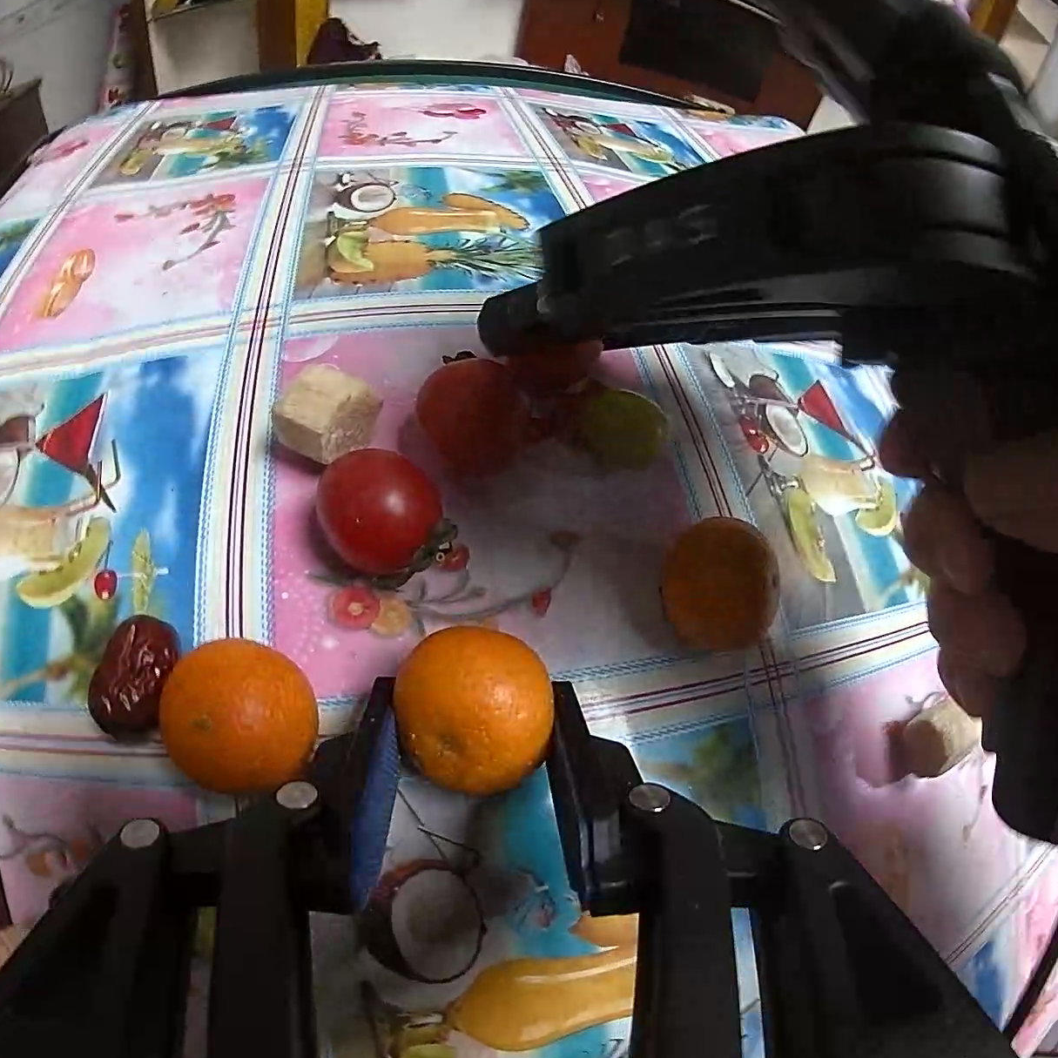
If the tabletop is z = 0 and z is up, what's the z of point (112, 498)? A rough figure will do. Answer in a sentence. It's 0 inches up.
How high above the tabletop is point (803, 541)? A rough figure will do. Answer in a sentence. It's 0 inches up.
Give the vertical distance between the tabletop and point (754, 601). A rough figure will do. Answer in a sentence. It's 1 inch up.
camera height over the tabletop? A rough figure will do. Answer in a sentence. The camera is at 5 inches.
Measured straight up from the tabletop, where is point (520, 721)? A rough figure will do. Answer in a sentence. Its height is 1 inch.
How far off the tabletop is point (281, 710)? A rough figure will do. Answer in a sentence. It's 1 inch up.
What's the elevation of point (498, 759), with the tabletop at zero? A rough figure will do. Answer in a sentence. Its height is 1 inch.
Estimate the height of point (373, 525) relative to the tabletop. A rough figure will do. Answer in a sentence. It's 1 inch up.
